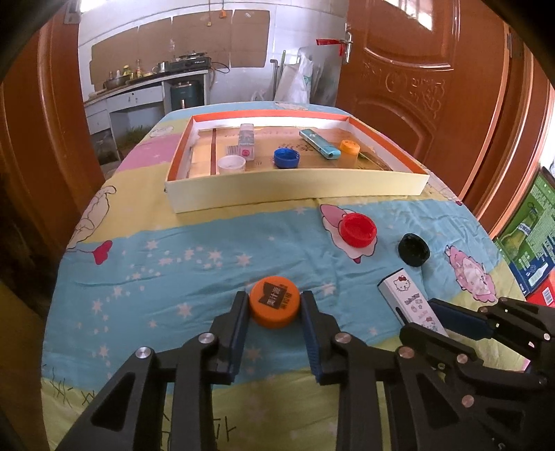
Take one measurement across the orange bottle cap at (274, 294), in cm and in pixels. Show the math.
True size ≈ 3.0 cm
Opposite edges: (274, 275), (274, 328)
Size in the image = 328 - 275 = 53 px
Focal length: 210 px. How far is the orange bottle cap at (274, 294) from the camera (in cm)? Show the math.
Distance from the camera = focal length · true size / size in the image = 210 · 3.0 / 53 = 11.9 cm
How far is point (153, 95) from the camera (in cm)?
110.2
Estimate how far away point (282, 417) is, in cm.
8.2
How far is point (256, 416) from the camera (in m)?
0.08
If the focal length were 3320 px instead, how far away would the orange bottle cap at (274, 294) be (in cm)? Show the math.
Distance from the camera = focal length · true size / size in the image = 3320 · 3.0 / 53 = 187.9 cm
